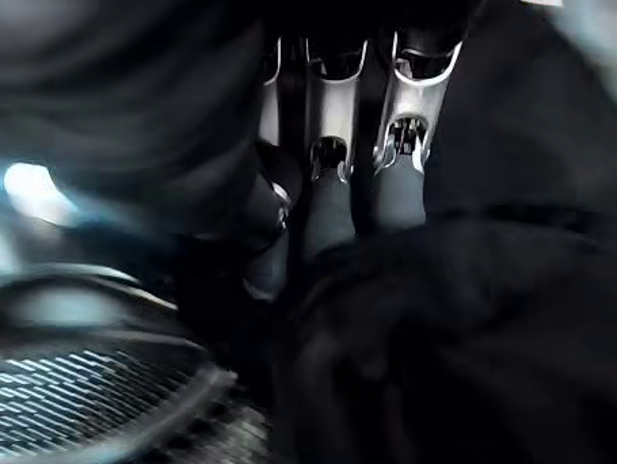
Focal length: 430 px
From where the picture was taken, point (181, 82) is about 49 mm away.
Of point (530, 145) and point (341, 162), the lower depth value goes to point (341, 162).
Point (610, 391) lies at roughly 80 mm from the camera.
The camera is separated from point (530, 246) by 99 mm.
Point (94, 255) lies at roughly 116 mm from the camera.
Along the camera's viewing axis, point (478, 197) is 113 mm out.
